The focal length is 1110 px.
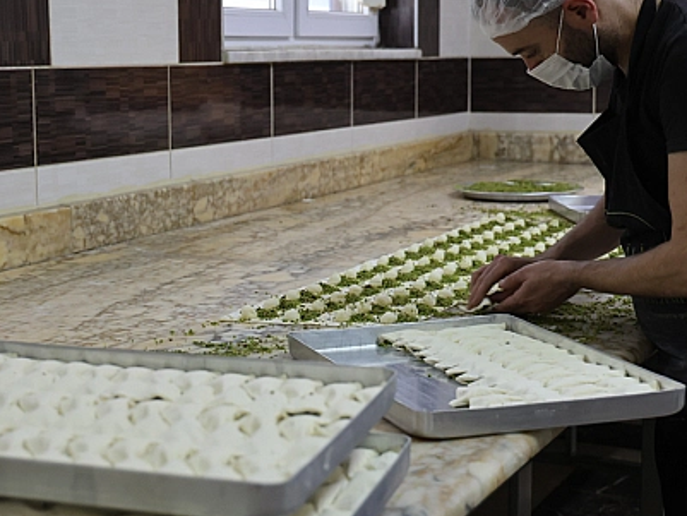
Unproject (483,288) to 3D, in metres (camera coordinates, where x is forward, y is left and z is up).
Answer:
(1.89, -0.24, -0.05)

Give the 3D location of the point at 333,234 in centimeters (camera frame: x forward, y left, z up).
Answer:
(282, 3, 6)

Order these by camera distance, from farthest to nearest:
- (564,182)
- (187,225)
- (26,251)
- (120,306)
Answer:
(564,182) → (187,225) → (26,251) → (120,306)

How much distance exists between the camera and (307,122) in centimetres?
347

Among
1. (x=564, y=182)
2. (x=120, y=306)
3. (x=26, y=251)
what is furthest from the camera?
(x=564, y=182)

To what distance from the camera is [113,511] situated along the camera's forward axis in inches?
33.3

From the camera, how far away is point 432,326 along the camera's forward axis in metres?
1.75

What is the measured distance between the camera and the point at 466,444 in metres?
1.28

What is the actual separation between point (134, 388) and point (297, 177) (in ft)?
7.68

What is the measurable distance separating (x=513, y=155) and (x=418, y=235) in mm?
1862

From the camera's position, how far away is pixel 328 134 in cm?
360

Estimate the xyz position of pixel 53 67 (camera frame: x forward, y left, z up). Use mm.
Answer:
(2412, 635, 418)

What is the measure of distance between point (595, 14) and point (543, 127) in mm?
2861

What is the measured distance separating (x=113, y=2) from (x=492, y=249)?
105 centimetres

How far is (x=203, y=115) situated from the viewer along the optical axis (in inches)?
116

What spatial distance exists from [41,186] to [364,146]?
160 centimetres

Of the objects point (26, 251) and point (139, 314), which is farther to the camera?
point (26, 251)

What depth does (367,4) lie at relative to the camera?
405 cm

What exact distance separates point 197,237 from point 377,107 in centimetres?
134

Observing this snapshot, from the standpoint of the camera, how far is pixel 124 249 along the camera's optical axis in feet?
8.41

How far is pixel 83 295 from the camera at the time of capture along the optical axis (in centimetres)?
207

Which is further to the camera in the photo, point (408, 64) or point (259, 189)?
point (408, 64)

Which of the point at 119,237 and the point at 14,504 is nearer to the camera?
the point at 14,504
